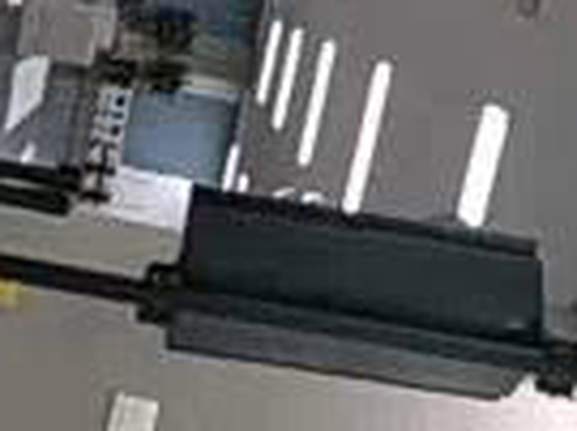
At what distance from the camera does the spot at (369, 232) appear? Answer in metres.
1.815

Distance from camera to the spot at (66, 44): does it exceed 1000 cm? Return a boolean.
false

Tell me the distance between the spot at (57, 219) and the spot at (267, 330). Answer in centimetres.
107.5

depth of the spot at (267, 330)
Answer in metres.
1.751

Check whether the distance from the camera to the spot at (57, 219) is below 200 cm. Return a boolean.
false

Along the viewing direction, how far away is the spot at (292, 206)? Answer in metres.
1.803

